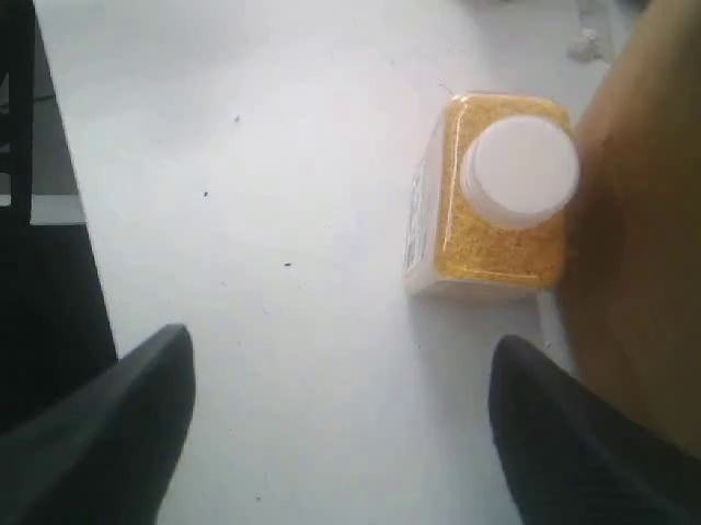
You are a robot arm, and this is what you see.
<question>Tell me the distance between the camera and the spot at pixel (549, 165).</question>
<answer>8 inches</answer>
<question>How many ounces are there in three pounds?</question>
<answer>There are 48 ounces in three pounds.</answer>
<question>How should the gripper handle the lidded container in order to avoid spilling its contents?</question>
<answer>Grip its sides gently and keep it upright.</answer>
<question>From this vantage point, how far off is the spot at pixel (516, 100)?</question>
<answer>9 inches</answer>
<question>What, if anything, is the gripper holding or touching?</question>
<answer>Nothing</answer>
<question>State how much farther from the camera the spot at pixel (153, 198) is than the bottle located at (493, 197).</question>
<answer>6 inches</answer>
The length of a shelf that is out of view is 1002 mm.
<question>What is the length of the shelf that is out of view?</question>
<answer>The shelf is 1002 mm long.</answer>
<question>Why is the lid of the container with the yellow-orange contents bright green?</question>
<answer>The lid of that container is white, not bright green.</answer>
